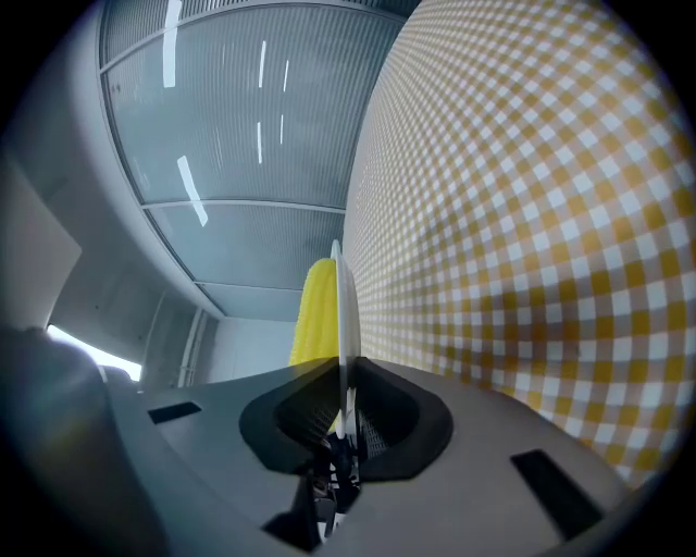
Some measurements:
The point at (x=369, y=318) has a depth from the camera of 35.8 cm.
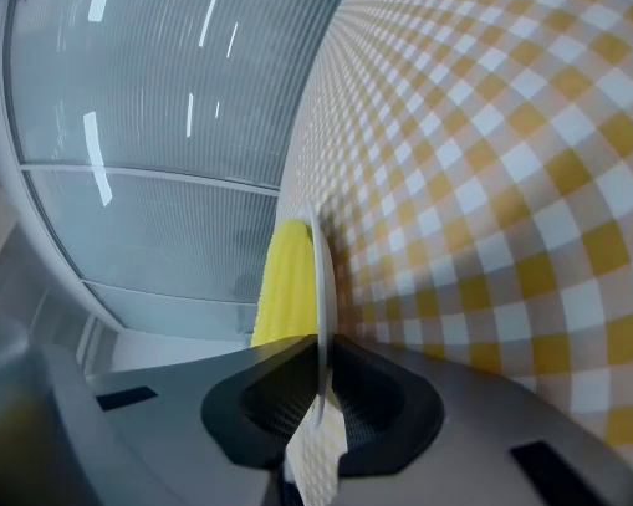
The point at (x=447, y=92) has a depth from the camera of 5.4 cm.
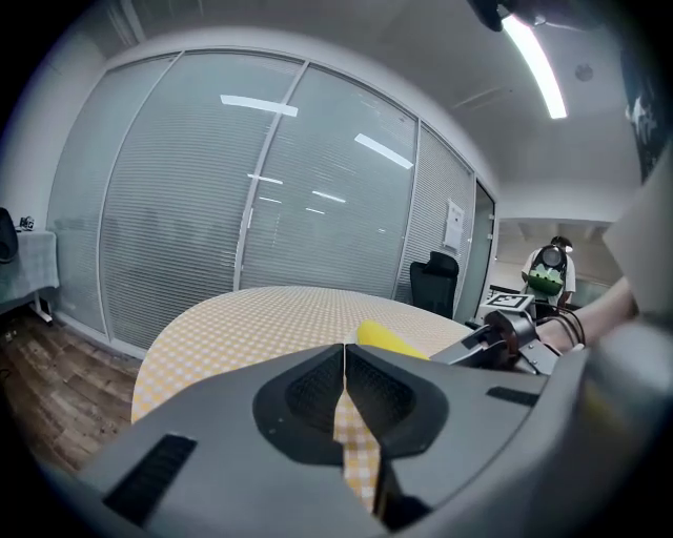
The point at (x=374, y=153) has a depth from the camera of 98.3 cm.
